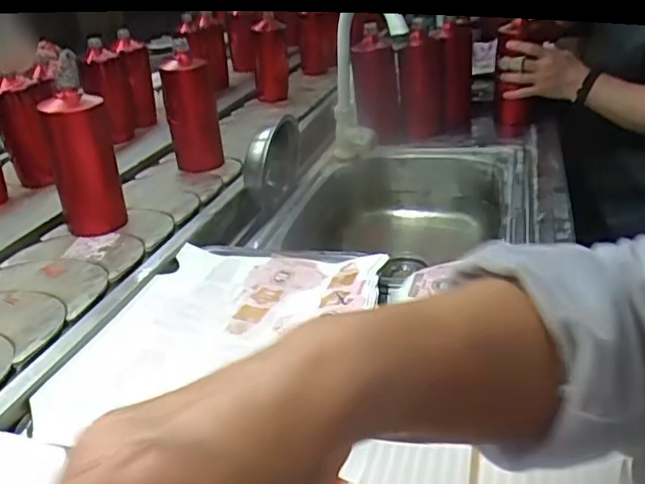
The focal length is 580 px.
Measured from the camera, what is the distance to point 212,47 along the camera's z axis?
61.83 inches

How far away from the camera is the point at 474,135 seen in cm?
110.8

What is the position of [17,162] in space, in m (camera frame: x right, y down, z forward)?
(-0.546, -0.142, 1.033)

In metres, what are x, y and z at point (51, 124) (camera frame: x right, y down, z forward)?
(-0.371, -0.161, 0.793)

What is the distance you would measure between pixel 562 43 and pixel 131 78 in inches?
33.97

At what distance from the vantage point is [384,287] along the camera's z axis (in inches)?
26.41

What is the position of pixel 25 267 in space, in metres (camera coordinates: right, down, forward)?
(-0.378, 0.033, 0.736)

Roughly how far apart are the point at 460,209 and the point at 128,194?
57.2 centimetres

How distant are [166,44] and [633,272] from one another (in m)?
0.950

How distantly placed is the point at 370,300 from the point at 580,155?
597 mm

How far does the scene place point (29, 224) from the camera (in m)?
0.880

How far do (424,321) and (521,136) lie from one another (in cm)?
93.7

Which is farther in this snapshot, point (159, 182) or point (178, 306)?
point (159, 182)

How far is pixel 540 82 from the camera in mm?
1094

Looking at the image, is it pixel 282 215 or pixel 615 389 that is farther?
pixel 282 215

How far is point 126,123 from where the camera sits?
1.296m

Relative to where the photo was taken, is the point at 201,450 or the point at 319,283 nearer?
the point at 201,450

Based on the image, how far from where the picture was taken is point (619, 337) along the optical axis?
25.0 centimetres

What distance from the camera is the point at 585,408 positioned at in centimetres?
24.4

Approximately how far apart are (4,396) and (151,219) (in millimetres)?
402

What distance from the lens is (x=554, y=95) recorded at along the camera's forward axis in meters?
1.122

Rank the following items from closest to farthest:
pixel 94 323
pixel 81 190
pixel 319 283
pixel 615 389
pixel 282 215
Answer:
pixel 615 389, pixel 94 323, pixel 319 283, pixel 81 190, pixel 282 215

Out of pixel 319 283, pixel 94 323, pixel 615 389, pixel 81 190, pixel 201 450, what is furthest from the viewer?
pixel 81 190
